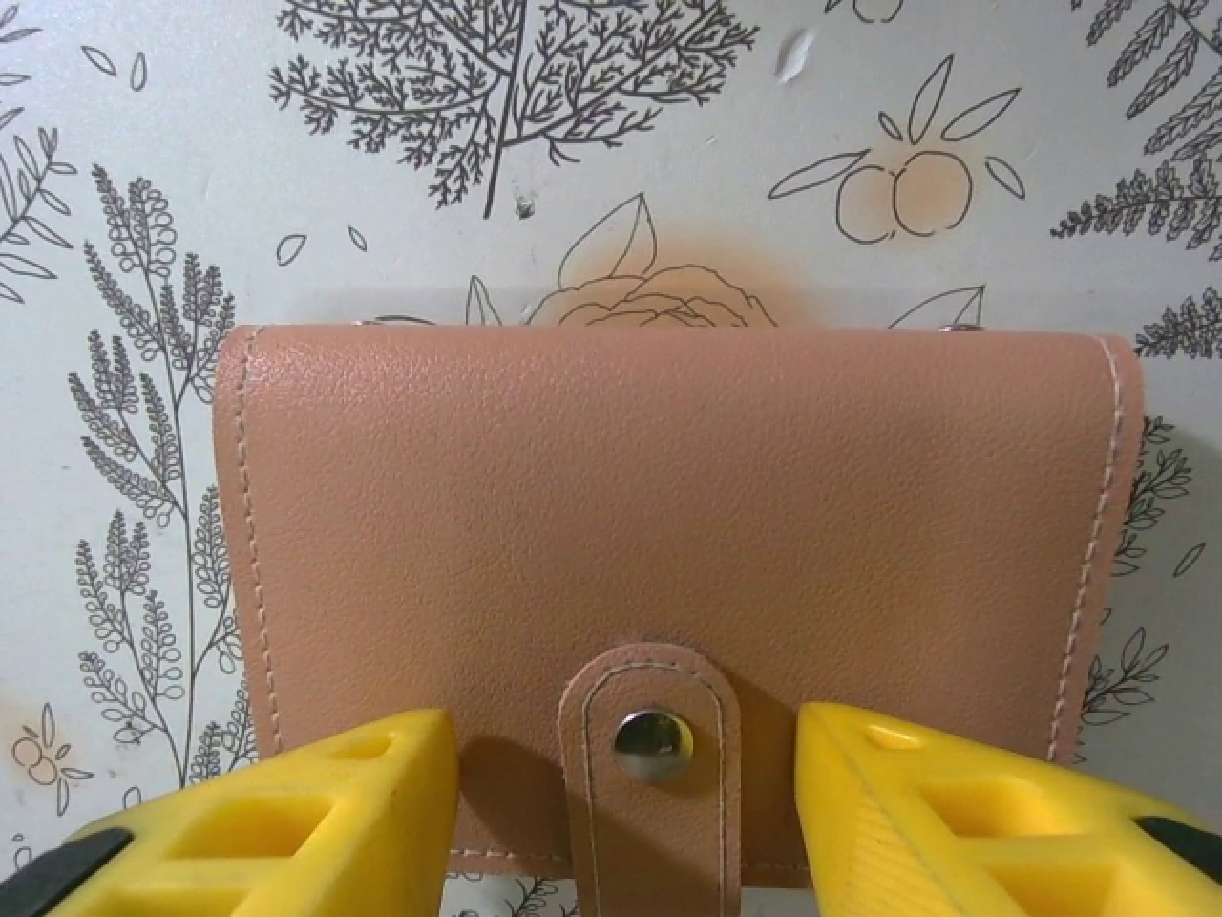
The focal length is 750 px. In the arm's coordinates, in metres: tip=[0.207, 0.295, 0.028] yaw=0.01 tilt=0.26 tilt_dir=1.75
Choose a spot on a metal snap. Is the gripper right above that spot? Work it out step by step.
Metal snap: pixel (655, 744)
Where the gripper would land: (626, 742)
Gap right in the image ≈ 0.003 m
Gap up in the image ≈ 0.003 m
Image right, in the arm's axes = (cos(yaw), sin(yaw)) = (cos(0.01), sin(0.01)) = (1.000, 0.010)
Image up, in the arm's axes = (-sin(yaw), cos(yaw)) = (-0.010, 1.000)
Move = gap right × image right + gap up × image up = 0.003 × (1.000, 0.010) + 0.003 × (-0.010, 1.000) = (0.003, 0.003) m
Target = tip + move = (0.207, 0.295) + (0.003, 0.003) = (0.210, 0.298) m
Distance to move = √(0.003² + 0.003²) = 0.004 m
Lined up (within 0.02 m)? 0.004 < 0.02, so yes
